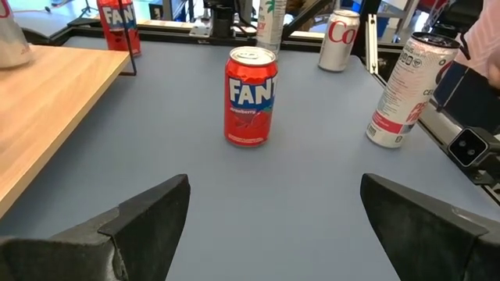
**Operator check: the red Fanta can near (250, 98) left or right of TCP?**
left

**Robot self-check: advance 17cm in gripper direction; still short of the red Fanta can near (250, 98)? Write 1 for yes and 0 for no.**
1

